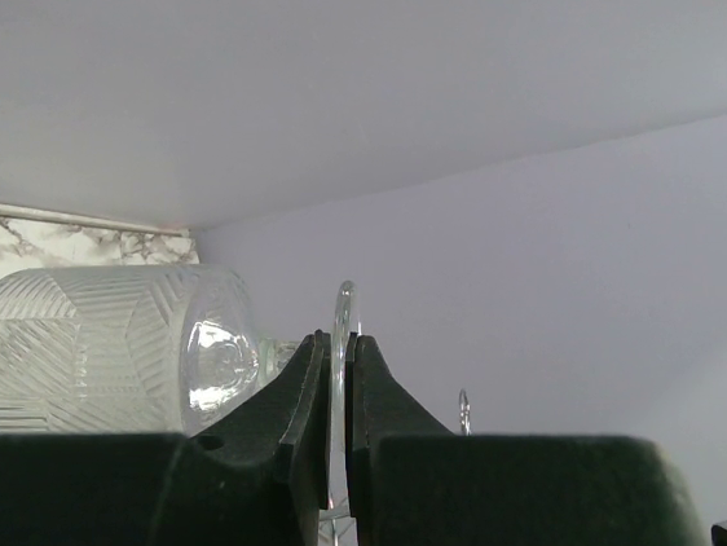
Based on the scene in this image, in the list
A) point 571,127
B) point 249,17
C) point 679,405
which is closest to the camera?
point 249,17

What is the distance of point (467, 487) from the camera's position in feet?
0.10

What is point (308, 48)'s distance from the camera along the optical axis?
0.936ft

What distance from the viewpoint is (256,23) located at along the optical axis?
0.821 feet

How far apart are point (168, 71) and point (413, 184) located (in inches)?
20.18

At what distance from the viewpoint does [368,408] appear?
8.8 cm

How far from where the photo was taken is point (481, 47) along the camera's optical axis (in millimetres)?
331

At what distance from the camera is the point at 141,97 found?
300 millimetres

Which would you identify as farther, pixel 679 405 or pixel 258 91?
pixel 679 405

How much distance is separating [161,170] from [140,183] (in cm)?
3.8

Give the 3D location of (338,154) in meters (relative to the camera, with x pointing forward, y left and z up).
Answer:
(0.513, 0.025, 0.119)

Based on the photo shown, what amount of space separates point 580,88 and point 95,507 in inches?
20.39

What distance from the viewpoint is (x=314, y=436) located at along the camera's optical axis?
3.44 inches

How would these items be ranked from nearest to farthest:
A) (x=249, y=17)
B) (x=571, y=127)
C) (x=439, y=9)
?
(x=249, y=17) < (x=439, y=9) < (x=571, y=127)

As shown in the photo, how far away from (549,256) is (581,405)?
222mm

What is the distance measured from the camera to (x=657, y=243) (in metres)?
0.72

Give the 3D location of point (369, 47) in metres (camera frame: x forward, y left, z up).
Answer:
(0.301, -0.004, 0.133)

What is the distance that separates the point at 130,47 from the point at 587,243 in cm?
65.7

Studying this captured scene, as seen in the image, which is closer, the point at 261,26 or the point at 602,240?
the point at 261,26

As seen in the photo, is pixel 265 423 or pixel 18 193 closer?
pixel 265 423

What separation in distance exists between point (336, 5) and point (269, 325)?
1.961ft

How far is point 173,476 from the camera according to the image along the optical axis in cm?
3.4

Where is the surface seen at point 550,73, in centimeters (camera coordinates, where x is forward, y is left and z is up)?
(40.7, -15.0, 16.0)
